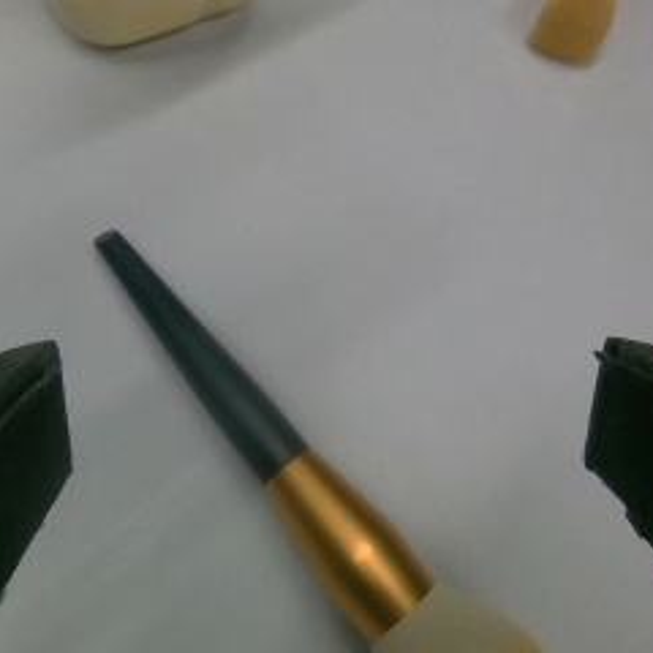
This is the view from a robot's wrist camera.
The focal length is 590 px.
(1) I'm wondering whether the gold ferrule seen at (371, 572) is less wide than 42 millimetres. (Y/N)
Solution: Y.
